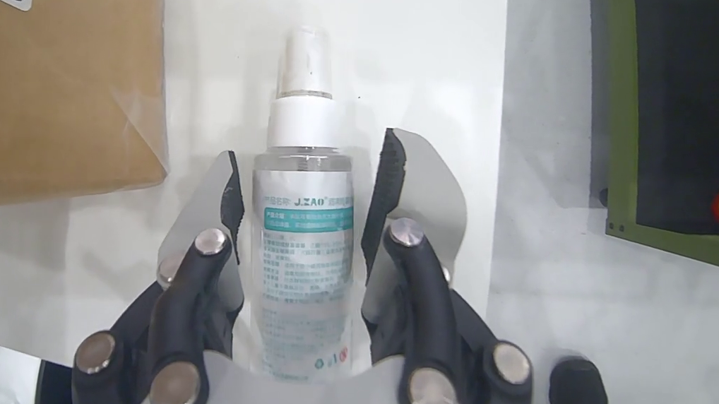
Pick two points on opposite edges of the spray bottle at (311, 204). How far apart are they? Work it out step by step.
Physical size ≈ 3.5 cm
Edges: (253, 204), (352, 204)
Apparent size = 352 - 253 = 99 px
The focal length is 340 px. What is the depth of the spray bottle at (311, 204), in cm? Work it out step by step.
Distance = focal length * physical size / apparent size = 340 * 3.5 / 99 = 12.0 cm
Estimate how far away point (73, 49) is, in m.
0.11
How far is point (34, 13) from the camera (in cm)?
9.8
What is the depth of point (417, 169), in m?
0.10
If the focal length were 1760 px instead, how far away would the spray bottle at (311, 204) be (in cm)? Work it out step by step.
Distance = focal length * physical size / apparent size = 1760 * 3.5 / 99 = 62.2 cm
